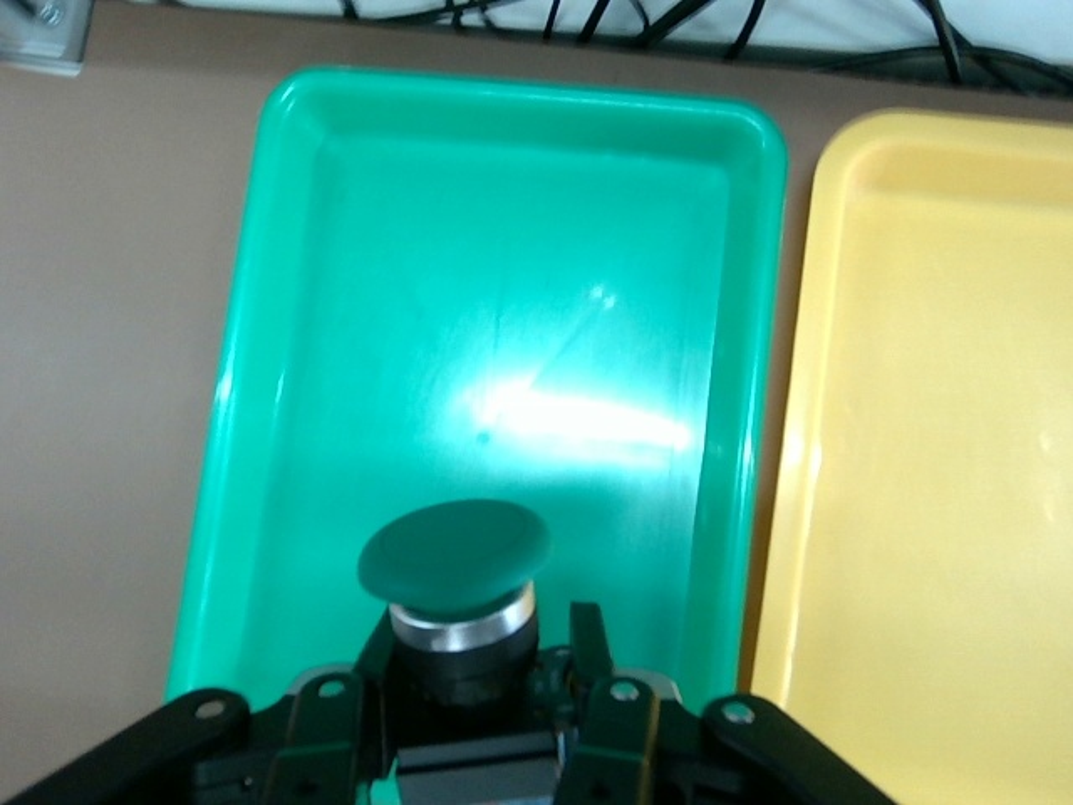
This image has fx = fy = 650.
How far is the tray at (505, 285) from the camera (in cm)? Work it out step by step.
Physical size ≈ 24.7 cm
Edges: (219, 376), (758, 429)
Size in the image = sqrt((758 - 219)^2 + (429 - 376)^2) = 542 px
Depth = focal length * physical size / size in the image = 650 * 24.7 / 542 = 29.6 cm
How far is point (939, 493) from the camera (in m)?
0.30
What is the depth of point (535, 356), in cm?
31.8
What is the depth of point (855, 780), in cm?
9.4
